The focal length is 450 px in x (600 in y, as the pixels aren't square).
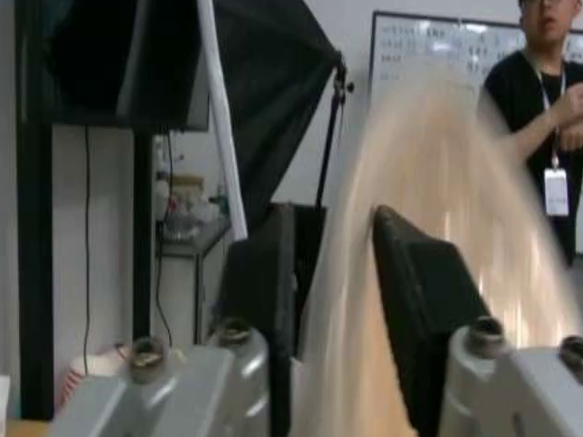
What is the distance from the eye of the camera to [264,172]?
3.903 feet

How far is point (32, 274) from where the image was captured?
757mm

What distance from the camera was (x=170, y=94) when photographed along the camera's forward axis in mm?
1111

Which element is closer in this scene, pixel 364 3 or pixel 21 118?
pixel 21 118

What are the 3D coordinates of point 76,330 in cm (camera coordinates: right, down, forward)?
(-50.4, 19.7, 104.3)

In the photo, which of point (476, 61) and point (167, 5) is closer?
point (167, 5)

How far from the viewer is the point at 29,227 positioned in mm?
742

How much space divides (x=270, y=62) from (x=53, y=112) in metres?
0.618

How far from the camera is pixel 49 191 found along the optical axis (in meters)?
0.761

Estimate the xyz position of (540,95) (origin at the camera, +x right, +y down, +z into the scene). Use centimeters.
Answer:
(92.3, -34.4, 163.5)

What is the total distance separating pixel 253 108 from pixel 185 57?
22.0cm

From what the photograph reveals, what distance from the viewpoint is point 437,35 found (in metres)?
2.430

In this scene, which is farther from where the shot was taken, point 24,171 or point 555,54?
point 555,54

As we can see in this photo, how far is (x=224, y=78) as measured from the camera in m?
1.114

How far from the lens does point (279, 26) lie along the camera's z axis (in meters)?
1.203

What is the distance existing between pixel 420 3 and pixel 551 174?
1331mm

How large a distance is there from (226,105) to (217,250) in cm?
108.1
